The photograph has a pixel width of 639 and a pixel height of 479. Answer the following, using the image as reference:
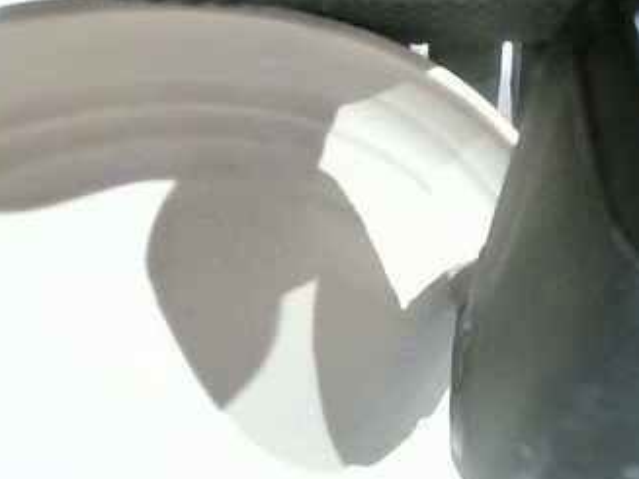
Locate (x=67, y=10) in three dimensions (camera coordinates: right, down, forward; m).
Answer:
(-0.032, -0.030, 0.086)

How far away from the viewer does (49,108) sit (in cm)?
10.2

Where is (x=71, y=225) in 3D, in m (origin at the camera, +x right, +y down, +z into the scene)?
(-0.043, -0.003, 0.120)

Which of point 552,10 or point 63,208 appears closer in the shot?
point 552,10

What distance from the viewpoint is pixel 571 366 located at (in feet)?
0.20

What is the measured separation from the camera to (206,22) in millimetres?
92

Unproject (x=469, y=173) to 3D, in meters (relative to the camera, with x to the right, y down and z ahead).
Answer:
(0.031, -0.014, 0.122)

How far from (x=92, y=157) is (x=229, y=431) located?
0.06 metres

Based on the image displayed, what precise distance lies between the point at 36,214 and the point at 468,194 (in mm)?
79

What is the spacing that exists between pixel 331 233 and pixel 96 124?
4.6 centimetres

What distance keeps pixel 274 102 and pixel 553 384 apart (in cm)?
6.9

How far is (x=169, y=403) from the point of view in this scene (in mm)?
124

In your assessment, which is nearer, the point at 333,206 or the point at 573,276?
the point at 573,276

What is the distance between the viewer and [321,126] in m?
0.12

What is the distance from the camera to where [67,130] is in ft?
0.35

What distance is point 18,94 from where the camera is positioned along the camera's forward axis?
0.10 m

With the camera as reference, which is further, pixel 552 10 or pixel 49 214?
pixel 49 214

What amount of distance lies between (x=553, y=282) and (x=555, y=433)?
22 mm

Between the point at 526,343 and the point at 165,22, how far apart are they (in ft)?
0.22

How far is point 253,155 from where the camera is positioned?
0.12m

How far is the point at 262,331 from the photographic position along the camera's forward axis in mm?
125
